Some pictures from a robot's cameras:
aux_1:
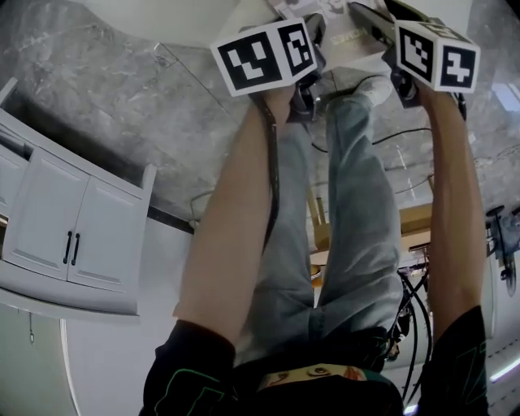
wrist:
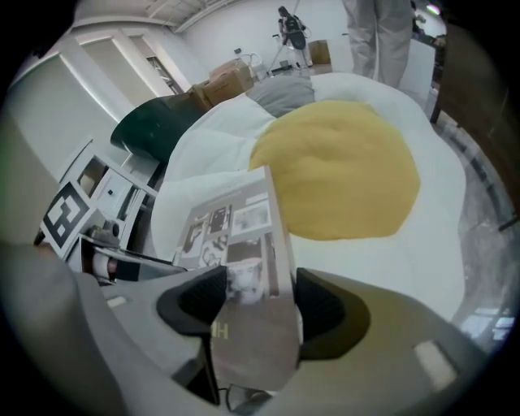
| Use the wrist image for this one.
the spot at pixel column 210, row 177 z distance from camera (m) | 0.31 |
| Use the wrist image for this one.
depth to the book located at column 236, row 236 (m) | 0.12 |
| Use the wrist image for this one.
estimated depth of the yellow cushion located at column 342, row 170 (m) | 0.15 |
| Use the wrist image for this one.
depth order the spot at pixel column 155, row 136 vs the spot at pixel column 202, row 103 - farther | spot at pixel column 202, row 103 |
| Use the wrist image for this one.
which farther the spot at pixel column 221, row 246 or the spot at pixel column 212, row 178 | spot at pixel column 212, row 178 |
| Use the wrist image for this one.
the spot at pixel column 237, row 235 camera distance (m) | 0.12 |
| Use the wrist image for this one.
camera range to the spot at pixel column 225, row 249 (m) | 0.11 |
